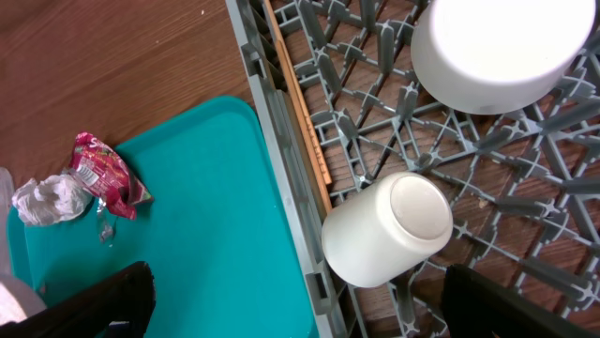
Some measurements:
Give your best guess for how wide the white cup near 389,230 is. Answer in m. 0.059
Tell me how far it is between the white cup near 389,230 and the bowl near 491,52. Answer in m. 0.140
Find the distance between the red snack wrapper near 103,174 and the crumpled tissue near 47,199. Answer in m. 0.082
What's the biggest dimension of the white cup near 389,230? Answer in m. 0.093
